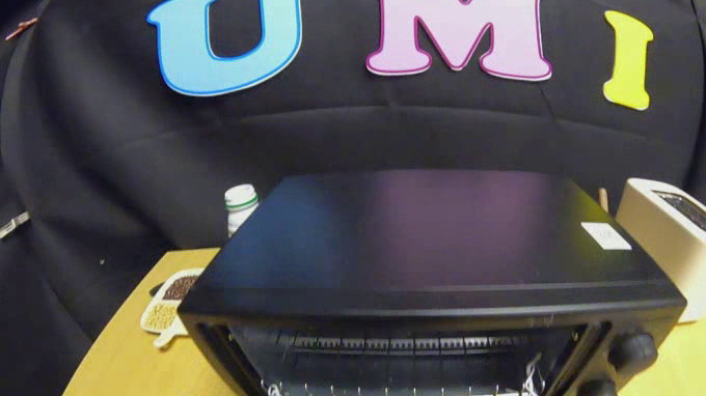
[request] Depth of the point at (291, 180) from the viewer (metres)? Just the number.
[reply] 0.373
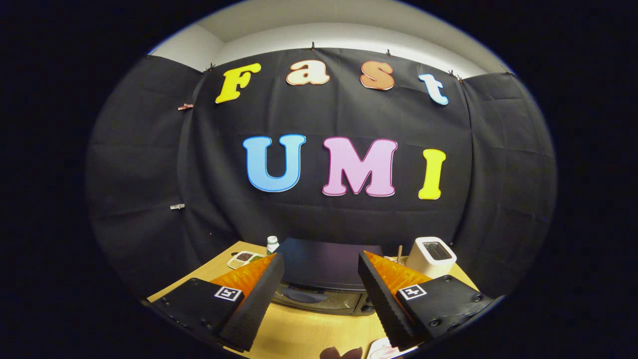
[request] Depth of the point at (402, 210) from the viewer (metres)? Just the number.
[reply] 0.793
